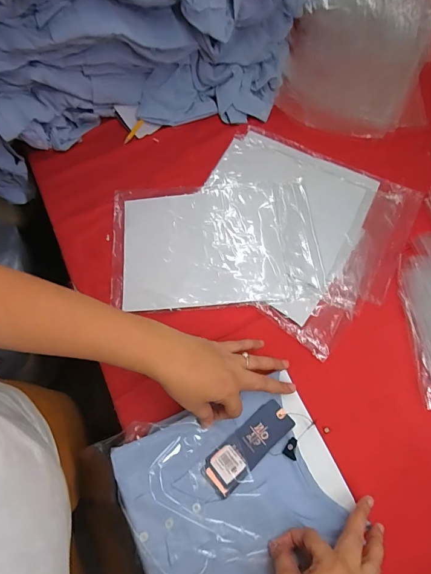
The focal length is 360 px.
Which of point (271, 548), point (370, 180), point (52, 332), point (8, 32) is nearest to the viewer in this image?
point (52, 332)

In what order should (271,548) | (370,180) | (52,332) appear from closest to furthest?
(52,332)
(271,548)
(370,180)

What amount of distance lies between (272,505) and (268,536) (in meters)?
0.033

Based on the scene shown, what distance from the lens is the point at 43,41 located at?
52.0cm

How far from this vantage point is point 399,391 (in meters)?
0.502

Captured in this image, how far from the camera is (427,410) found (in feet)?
1.590

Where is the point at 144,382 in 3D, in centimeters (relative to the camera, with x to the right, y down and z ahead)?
(-10.4, 14.1, 52.6)

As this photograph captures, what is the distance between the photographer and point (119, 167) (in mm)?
646

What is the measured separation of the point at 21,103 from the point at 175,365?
528 millimetres

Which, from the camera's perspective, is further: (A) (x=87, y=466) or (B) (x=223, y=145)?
(B) (x=223, y=145)

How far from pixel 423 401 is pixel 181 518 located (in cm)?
35.3

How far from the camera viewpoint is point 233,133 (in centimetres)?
66.7

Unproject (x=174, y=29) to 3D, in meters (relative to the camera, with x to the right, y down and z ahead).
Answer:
(-0.069, -0.432, 0.594)

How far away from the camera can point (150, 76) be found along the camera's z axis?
647 mm

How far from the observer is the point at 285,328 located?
529mm

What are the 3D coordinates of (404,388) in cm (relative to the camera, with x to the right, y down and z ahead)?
(26.8, 14.4, 50.1)

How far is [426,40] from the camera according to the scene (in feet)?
2.355

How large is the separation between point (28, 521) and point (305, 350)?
0.378m

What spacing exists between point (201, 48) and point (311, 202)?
1.098 feet

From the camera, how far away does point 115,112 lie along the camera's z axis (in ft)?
2.219

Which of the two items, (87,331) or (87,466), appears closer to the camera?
(87,331)

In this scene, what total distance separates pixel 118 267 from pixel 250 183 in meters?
0.270
